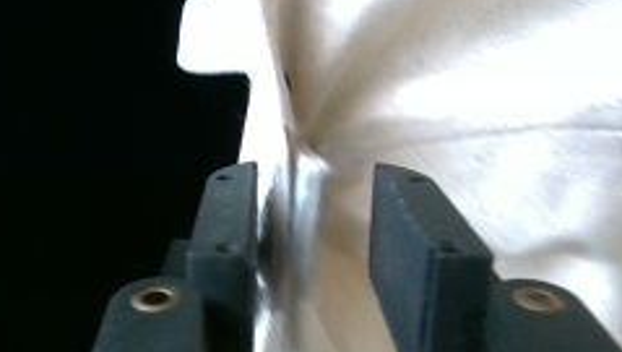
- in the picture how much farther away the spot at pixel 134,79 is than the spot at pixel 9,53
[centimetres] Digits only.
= 16.9
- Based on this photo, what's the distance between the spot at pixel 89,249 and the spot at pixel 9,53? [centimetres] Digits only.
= 42.8
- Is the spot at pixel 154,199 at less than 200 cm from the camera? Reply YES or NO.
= YES
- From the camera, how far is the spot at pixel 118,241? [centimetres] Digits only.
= 121.3
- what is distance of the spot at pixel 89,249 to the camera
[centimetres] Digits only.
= 117.4
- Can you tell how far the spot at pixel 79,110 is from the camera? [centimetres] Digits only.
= 115.5
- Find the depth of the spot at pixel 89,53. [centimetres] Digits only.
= 116.5
